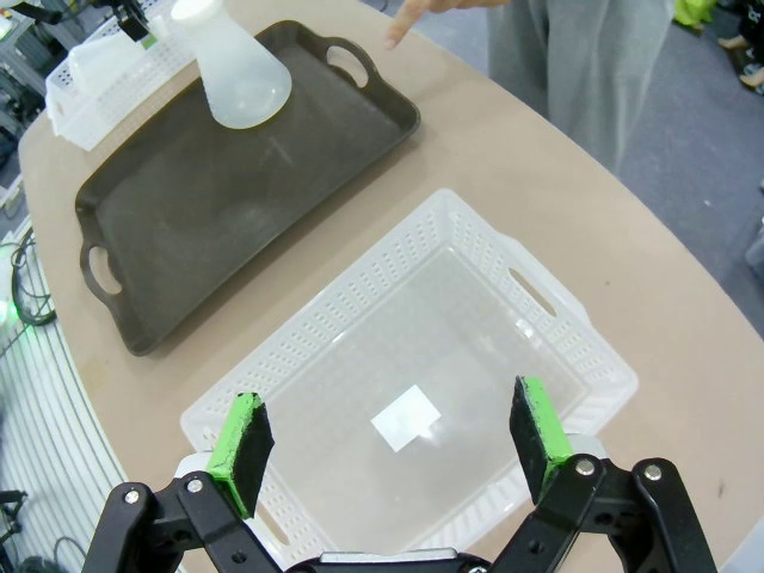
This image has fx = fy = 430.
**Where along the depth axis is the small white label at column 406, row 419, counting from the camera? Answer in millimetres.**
363

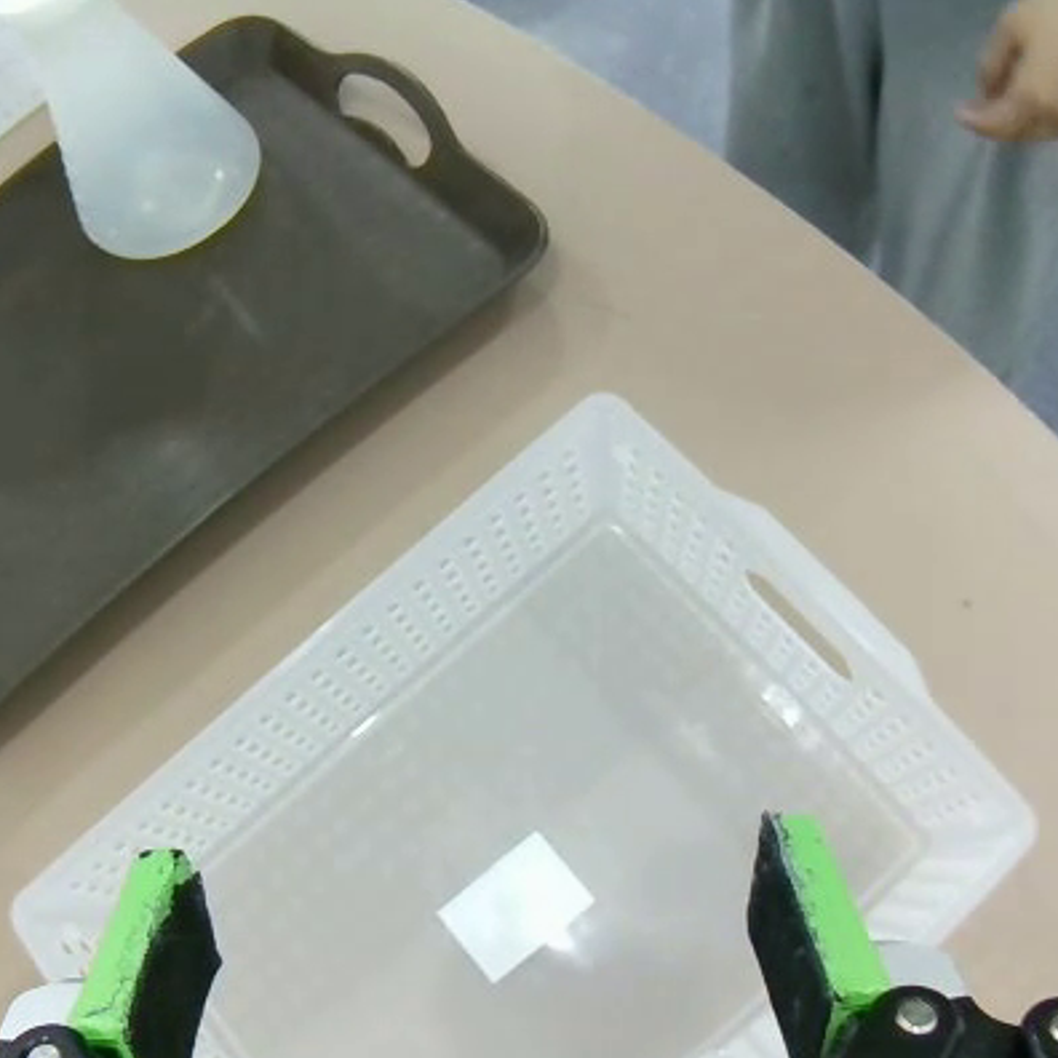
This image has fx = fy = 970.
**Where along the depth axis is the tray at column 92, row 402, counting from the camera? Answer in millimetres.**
458

